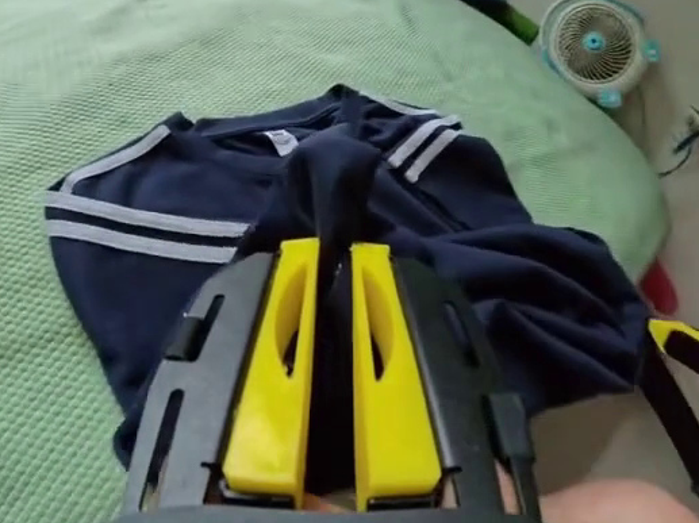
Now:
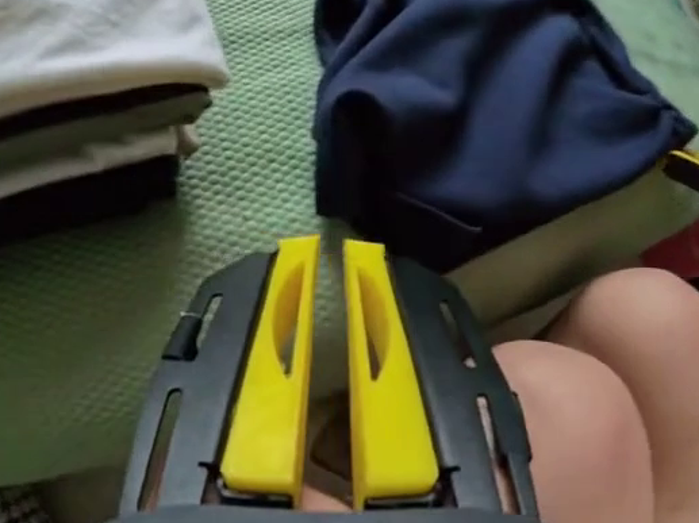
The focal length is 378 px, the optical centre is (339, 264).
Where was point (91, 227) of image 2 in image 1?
out of view
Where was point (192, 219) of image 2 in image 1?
out of view
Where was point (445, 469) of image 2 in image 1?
on the gripper
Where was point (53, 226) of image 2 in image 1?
out of view
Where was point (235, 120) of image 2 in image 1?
out of view
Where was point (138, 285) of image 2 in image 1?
out of view
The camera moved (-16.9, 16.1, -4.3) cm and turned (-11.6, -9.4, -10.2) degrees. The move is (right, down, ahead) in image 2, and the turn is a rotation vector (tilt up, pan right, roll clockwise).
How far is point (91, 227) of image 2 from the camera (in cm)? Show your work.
In image 1: out of view, so can't triangulate
Estimated depth ≈ 18.9 cm
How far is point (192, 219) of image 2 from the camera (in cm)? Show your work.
In image 1: out of view, so can't triangulate
Estimated depth ≈ 21.0 cm
